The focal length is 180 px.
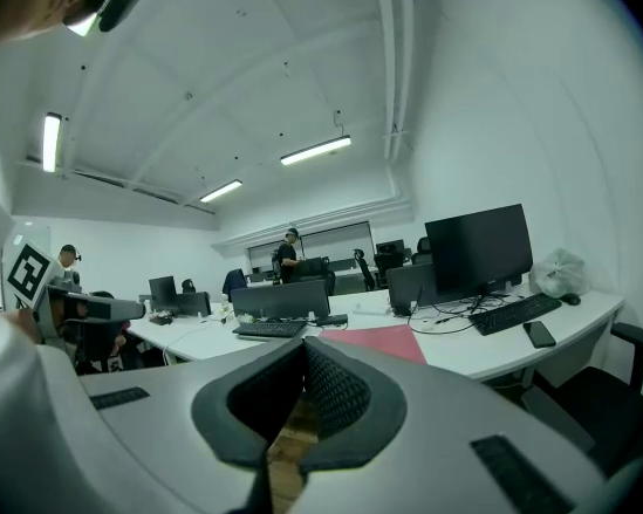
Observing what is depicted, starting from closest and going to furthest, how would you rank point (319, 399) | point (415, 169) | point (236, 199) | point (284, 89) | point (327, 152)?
point (319, 399) → point (284, 89) → point (415, 169) → point (327, 152) → point (236, 199)

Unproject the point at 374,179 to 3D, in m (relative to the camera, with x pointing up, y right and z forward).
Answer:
(1.700, 1.189, 3.645)

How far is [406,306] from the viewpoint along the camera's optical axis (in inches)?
37.48

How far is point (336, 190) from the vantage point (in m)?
3.909

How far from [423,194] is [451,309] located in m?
2.757

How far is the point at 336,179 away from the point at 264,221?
2.190m

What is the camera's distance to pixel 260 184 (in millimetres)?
4192

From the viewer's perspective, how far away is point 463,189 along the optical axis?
5.200 feet

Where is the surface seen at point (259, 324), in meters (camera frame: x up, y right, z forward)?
(-0.424, -0.377, 1.012)

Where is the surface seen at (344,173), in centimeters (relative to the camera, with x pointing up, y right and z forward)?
(191.6, 56.3, 381.9)

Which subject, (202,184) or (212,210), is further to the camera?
(212,210)

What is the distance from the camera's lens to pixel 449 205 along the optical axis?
6.630ft

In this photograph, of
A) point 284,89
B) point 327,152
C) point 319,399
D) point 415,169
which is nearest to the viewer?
point 319,399

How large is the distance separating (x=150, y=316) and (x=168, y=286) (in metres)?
0.598

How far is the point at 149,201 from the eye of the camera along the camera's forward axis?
2.932 m

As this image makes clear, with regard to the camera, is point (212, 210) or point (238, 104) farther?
point (212, 210)

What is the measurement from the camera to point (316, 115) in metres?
2.408

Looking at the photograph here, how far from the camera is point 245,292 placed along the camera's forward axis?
4.189 ft

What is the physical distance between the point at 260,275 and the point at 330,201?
2755 millimetres

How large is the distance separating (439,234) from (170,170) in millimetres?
4555

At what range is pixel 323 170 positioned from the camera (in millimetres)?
3952

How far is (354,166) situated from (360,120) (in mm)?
1195

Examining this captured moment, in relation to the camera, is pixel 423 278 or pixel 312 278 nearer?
pixel 423 278
